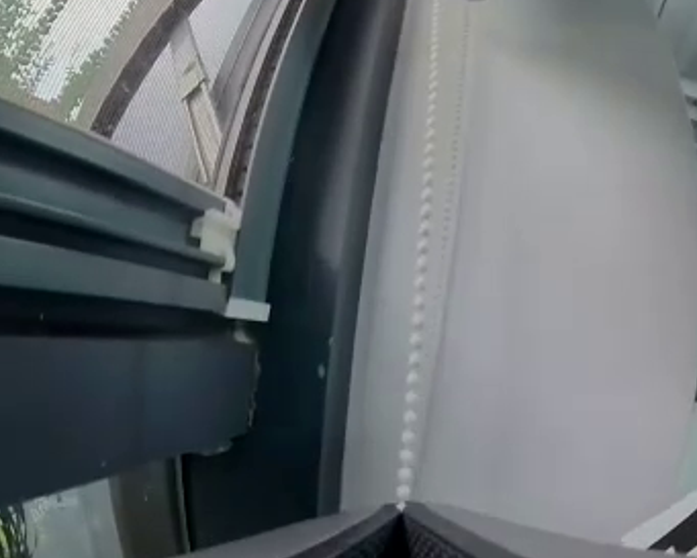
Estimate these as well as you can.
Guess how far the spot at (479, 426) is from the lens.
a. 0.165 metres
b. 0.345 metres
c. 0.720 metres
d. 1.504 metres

a

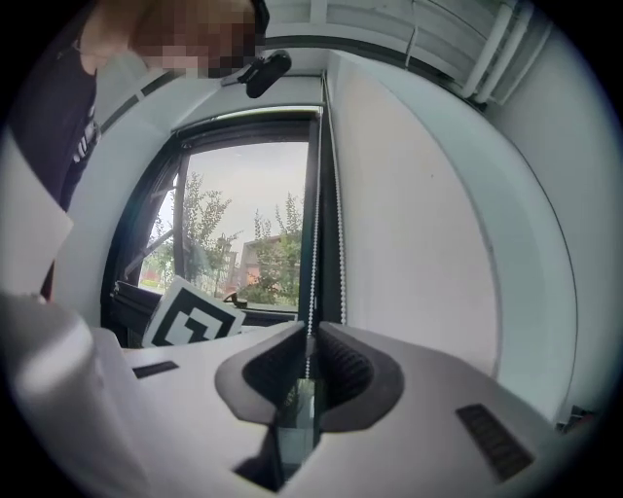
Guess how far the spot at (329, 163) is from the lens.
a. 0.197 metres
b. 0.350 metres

b

